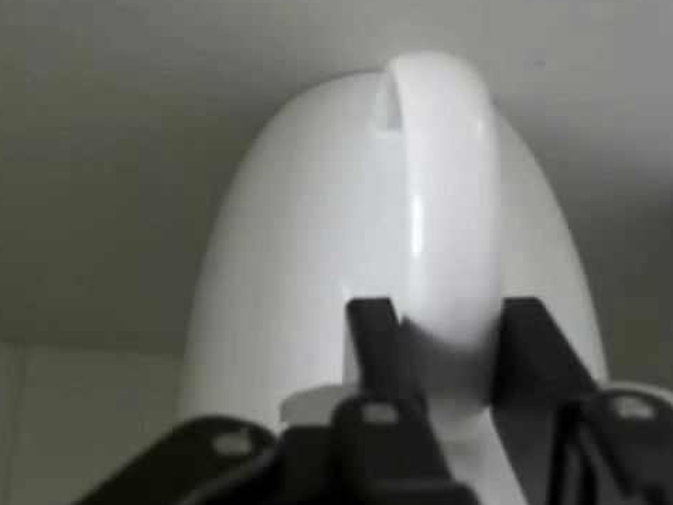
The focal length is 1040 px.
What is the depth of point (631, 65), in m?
0.232
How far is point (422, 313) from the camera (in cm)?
16.6
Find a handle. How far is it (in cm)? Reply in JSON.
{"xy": [437, 101], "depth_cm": 18.0}
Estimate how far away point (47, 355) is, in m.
0.392
